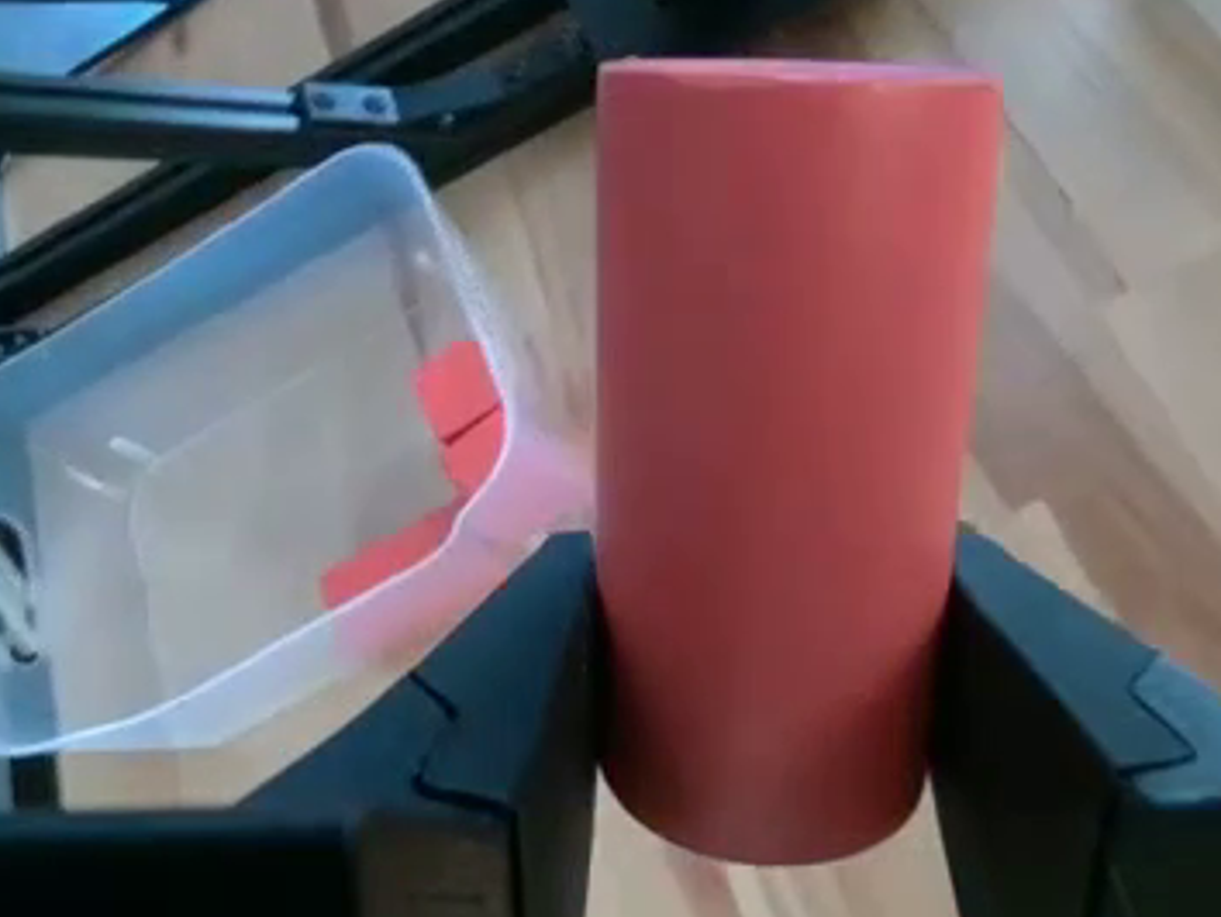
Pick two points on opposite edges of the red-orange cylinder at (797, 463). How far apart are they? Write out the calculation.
Actual span ≈ 2.7 cm
Edge pixels: (598, 463), (960, 463)
Span in the image = 960 - 598 = 362 px
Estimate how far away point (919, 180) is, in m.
0.07
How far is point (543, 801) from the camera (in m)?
0.07
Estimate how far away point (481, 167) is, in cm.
46.1
